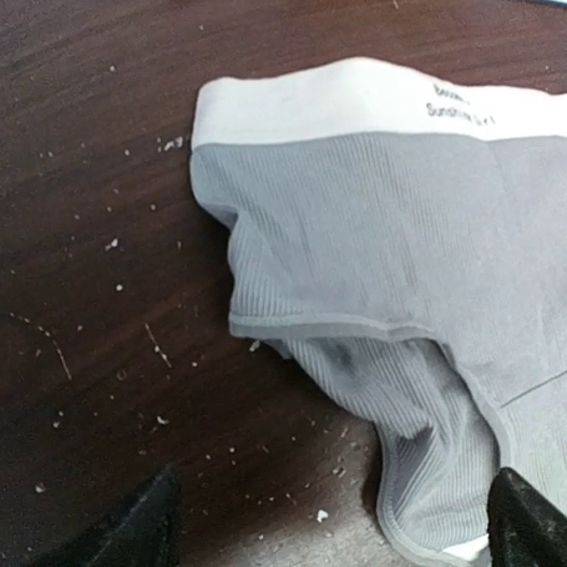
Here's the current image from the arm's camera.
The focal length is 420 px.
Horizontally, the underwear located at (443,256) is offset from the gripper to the right.
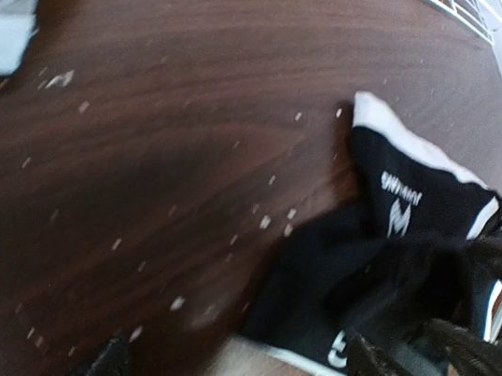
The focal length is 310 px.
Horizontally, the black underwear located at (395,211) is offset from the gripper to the right.
